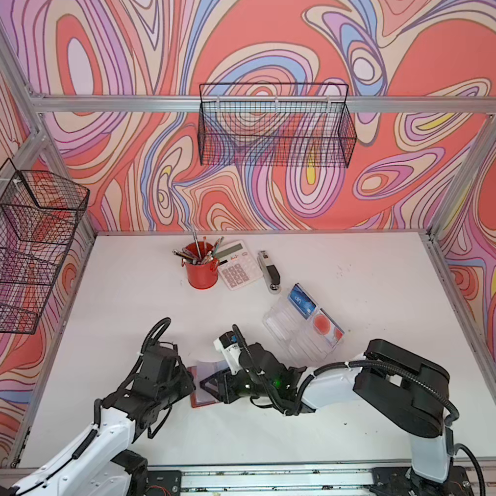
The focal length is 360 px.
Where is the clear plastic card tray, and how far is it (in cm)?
(308, 332), 92.6 cm
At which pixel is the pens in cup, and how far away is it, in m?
(200, 256), 1.056 m
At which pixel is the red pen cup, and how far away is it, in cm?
(201, 262), 98.9 cm
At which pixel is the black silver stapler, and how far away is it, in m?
(272, 276), 1.055 m
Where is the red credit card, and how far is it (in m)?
(323, 324), 0.902 m
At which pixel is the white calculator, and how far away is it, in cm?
(241, 270), 111.4 cm
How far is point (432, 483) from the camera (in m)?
0.635
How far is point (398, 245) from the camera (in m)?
1.228
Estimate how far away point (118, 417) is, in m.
0.574
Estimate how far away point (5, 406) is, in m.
0.829
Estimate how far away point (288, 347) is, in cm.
95.3
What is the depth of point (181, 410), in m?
0.858
